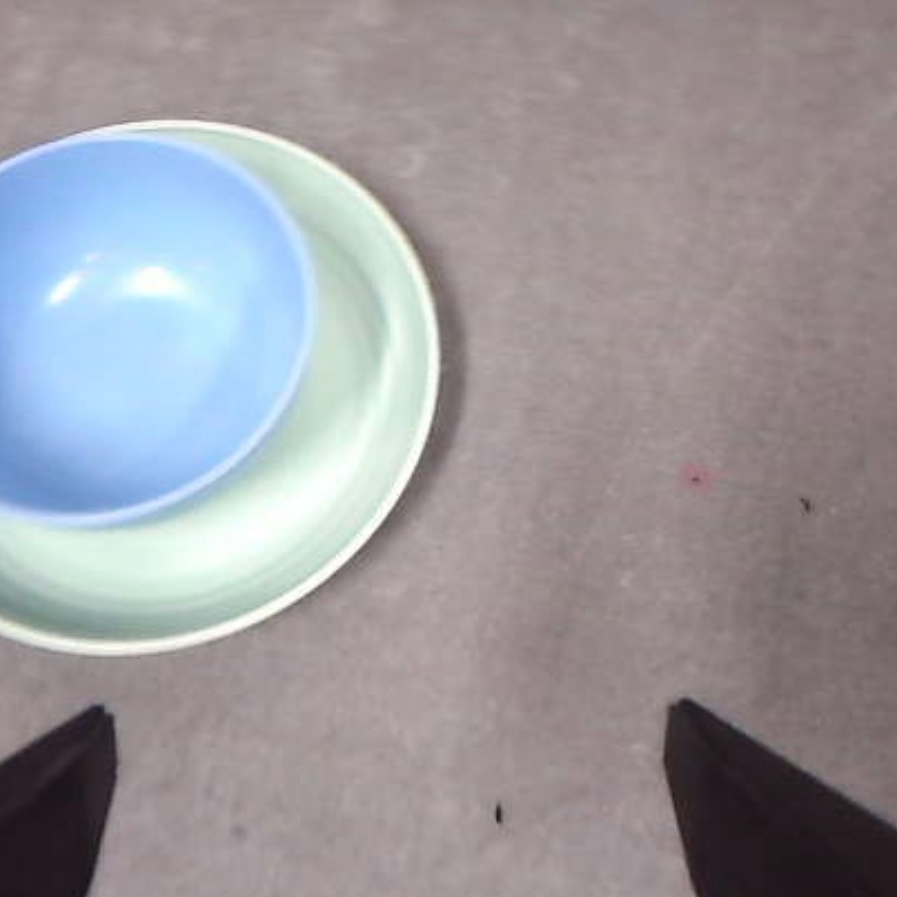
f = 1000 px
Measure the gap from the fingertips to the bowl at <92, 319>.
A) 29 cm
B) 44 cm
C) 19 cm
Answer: A)
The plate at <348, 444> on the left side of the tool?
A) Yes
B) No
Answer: A)
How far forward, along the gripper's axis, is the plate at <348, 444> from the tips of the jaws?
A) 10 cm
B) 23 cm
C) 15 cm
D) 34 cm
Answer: B)
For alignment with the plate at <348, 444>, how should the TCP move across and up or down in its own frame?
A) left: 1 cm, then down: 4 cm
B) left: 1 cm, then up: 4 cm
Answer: A)
